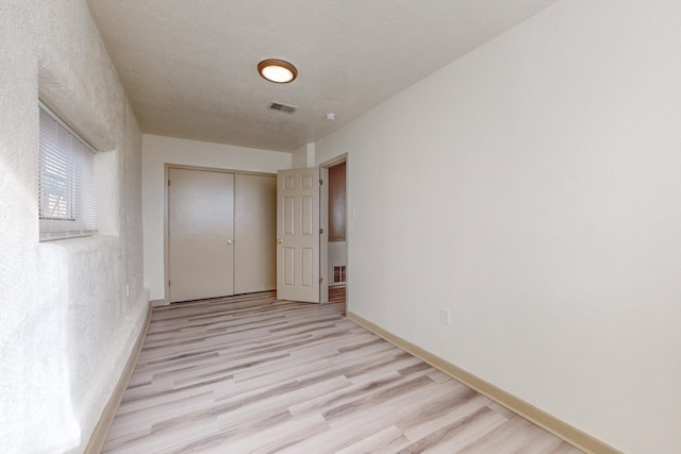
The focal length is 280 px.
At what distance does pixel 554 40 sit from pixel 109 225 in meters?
3.27

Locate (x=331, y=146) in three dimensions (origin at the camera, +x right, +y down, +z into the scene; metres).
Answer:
(-0.13, -1.12, 3.84)

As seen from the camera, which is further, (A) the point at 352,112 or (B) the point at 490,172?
(A) the point at 352,112

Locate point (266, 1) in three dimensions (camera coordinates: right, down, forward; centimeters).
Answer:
(-42, -128, 157)

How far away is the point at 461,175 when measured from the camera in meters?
2.12

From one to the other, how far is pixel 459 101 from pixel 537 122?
64cm

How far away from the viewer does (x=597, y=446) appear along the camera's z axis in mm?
1409

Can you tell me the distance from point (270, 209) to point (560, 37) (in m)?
4.17

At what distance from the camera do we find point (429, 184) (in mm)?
2387

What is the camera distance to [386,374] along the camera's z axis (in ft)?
7.14

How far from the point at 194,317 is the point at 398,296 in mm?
2574

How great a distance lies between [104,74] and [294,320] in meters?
2.84

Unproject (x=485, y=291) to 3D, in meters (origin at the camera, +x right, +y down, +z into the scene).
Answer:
(1.02, 0.46, 1.95)

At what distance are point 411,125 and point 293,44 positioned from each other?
1.22 metres

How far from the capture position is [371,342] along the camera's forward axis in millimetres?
2770

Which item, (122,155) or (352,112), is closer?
(122,155)

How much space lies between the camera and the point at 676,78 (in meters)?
1.20

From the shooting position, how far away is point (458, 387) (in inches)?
79.4

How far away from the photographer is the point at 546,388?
63.7 inches

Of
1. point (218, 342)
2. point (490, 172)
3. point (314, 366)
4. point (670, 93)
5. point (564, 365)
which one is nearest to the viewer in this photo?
point (670, 93)

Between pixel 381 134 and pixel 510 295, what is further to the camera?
pixel 381 134

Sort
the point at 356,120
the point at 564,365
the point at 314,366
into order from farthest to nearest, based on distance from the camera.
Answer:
1. the point at 356,120
2. the point at 314,366
3. the point at 564,365

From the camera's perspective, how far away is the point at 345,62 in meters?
2.17
